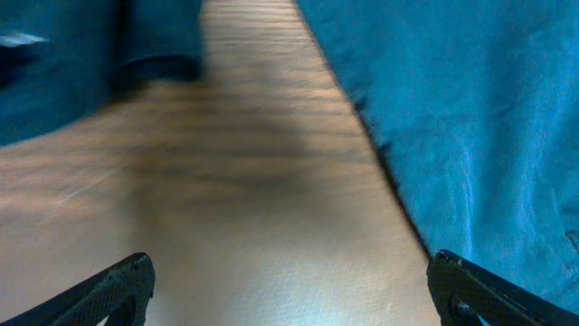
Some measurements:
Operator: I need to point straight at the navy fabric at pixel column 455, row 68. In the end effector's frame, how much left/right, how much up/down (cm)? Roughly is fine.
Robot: Move the gripper 12 cm right and 4 cm up.
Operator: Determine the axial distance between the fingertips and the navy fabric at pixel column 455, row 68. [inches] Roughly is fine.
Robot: That'd be 6 in.
